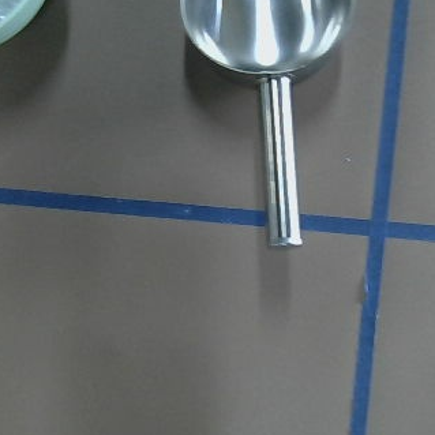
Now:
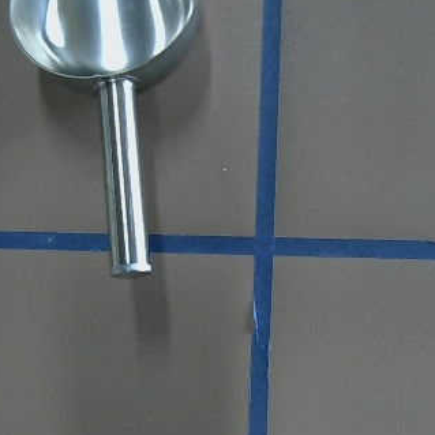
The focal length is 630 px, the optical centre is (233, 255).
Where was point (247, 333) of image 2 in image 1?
[358, 303]
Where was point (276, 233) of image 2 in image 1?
[389, 218]
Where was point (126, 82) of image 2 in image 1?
[284, 79]
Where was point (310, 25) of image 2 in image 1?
[431, 37]
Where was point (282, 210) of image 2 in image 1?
[396, 198]
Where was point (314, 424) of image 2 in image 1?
[411, 384]
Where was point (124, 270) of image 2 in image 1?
[281, 243]
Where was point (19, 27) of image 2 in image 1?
[188, 23]
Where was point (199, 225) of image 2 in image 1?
[322, 207]
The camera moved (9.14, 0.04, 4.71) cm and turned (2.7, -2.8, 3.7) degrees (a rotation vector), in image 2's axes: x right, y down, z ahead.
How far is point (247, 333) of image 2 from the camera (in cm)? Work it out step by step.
Same point in image 1: (358, 303)
Lens distortion: small
With the camera's turn undone = (358, 303) rotated by (-2.7, 2.8, -3.7) degrees = (395, 324)
Shift in x = 395 - 247 = 148 px
Pixels from centre = 395 - 233 = 162 px
Depth = (focal length * move right - pixels from centre * move ahead) / shift = (630 * 9.14 - 162 * 4.71) / 148 = (5758.2 - 763.02) / 148 = 4995.18 / 148 = 33.8 cm
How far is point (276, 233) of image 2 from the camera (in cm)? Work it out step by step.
Same point in image 1: (389, 218)
Lens distortion: small
With the camera's turn undone = (389, 218) rotated by (-2.7, 2.8, -3.7) degrees = (420, 236)
Shift in x = 420 - 276 = 144 px
Pixels from centre = 420 - 233 = 187 px
Depth = (focal length * move right - pixels from centre * move ahead) / shift = (630 * 9.14 - 187 * 4.71) / 144 = (5758.2 - 880.77) / 144 = 4877.43 / 144 = 33.9 cm
